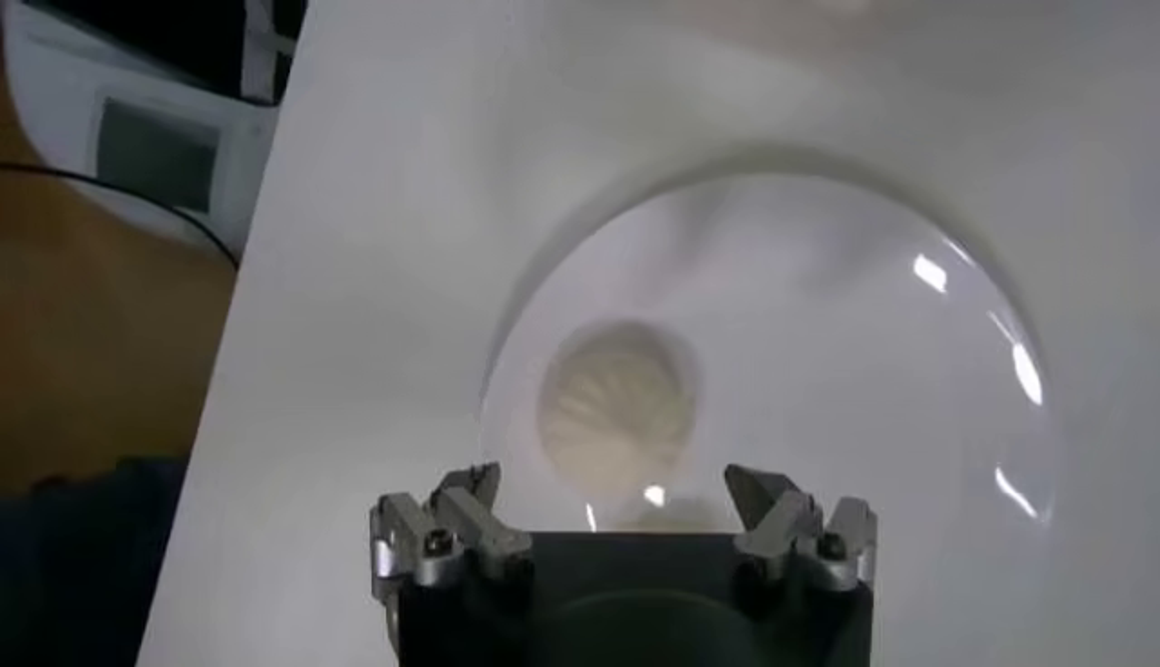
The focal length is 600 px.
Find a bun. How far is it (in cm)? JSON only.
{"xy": [617, 403], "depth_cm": 33.9}
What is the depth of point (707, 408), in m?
0.34
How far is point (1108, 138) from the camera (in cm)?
34.1
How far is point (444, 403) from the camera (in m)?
0.34
